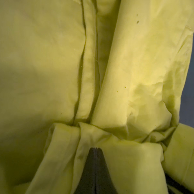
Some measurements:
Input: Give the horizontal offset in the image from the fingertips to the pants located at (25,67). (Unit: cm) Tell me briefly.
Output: Just about 5 cm to the left.
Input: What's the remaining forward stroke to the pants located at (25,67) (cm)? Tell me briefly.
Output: That'd be 2 cm.
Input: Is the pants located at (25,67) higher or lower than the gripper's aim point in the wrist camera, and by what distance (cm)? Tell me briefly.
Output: 7 cm up in the wrist view.
